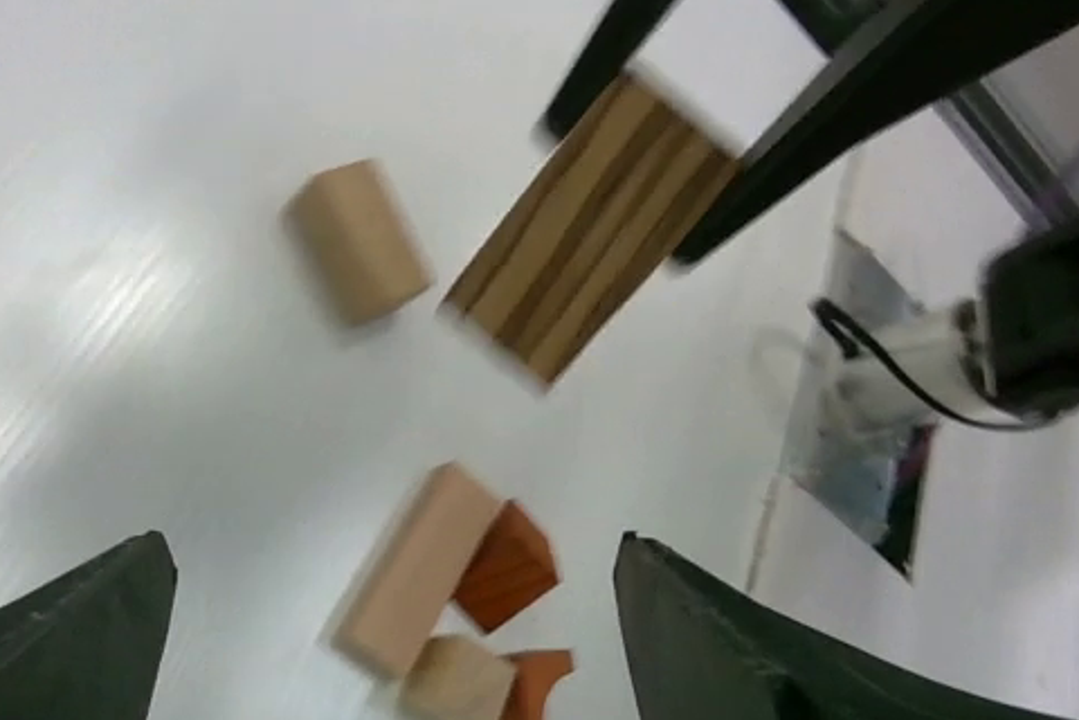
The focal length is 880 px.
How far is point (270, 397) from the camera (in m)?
0.351
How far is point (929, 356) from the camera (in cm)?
50.3
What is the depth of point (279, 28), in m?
0.392
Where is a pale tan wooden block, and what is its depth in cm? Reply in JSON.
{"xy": [347, 219], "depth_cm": 35.5}
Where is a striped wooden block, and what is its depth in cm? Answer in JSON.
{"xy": [637, 174], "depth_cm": 16.6}
